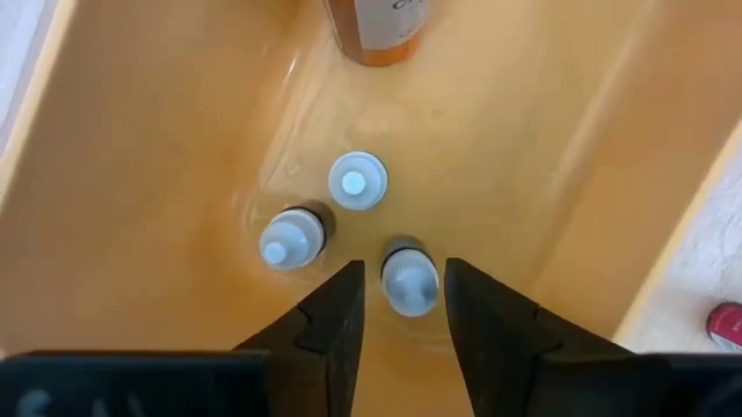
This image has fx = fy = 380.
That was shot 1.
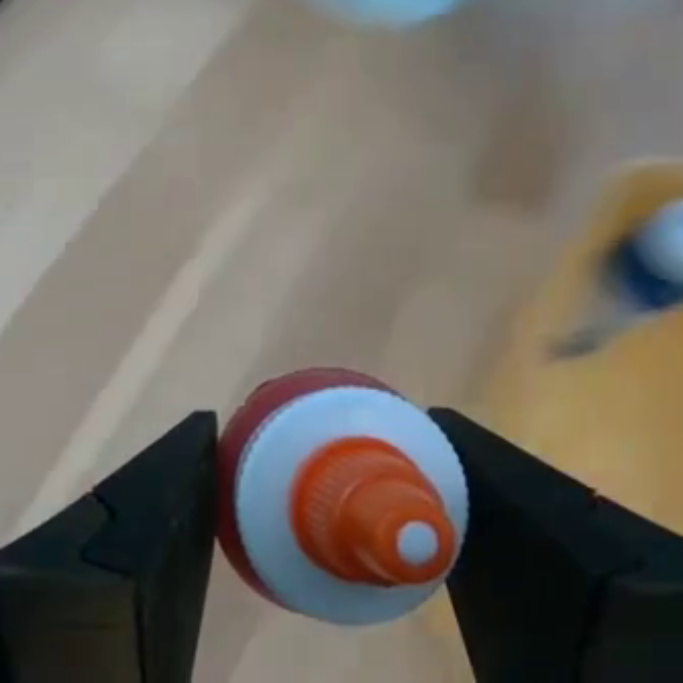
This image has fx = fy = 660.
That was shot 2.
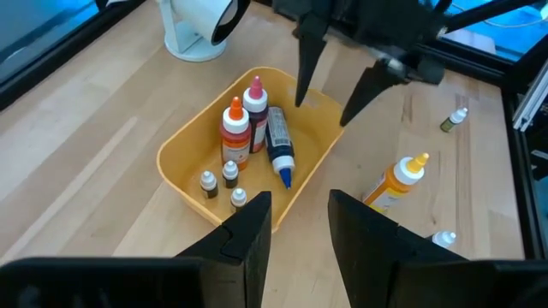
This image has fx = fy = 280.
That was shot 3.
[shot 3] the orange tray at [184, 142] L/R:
left
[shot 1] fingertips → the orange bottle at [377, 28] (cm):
7
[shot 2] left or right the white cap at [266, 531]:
left
